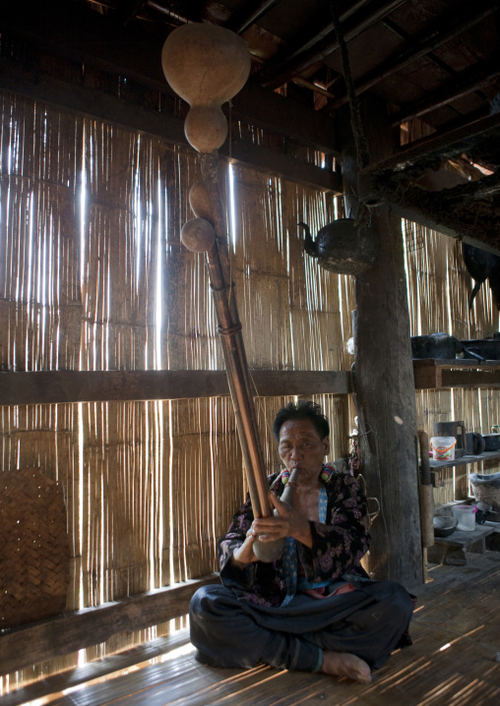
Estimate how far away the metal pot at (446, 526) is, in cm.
410.5
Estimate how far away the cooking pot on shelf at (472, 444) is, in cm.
459.4
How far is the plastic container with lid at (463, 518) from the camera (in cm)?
428.9
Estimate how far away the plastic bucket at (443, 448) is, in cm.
419.1
